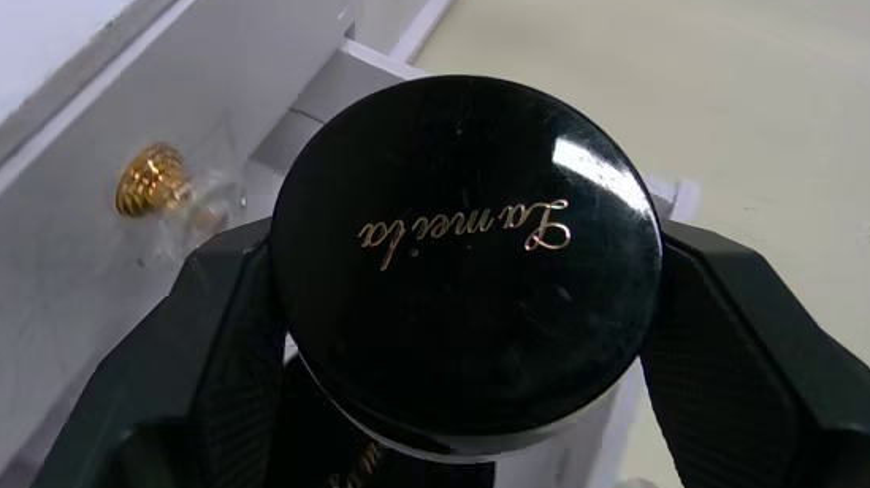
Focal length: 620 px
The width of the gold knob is fourteen millimetres.
